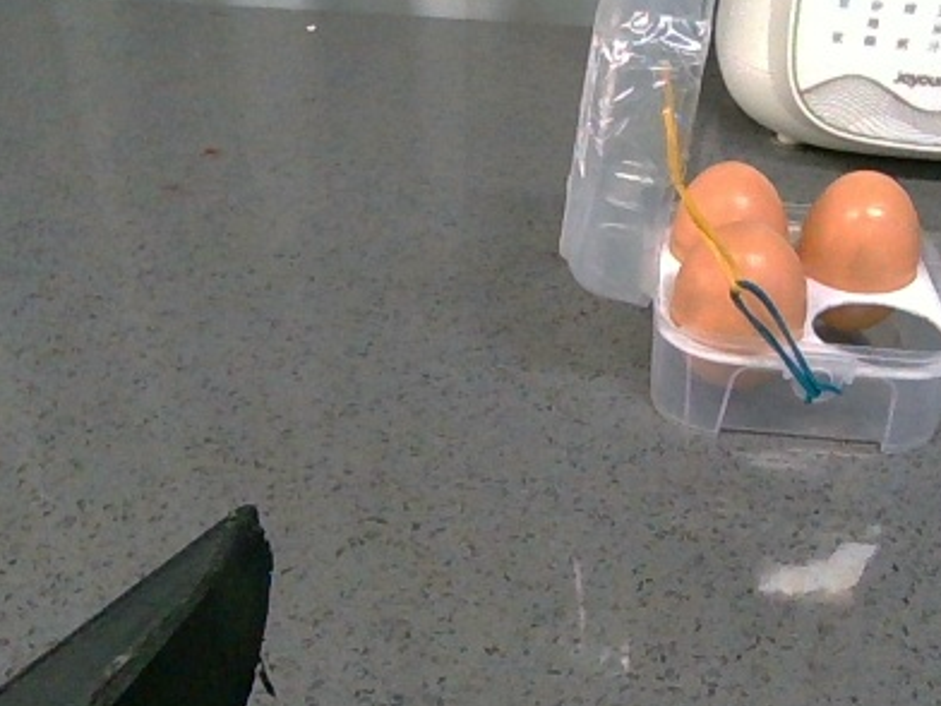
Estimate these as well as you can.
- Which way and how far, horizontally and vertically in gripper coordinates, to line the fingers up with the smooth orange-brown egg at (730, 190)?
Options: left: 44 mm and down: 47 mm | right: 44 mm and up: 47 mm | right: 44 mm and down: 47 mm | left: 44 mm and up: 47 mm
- right: 44 mm and down: 47 mm
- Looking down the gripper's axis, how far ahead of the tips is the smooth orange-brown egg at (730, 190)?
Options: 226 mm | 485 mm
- 226 mm
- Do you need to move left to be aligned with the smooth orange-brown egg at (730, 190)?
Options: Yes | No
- No
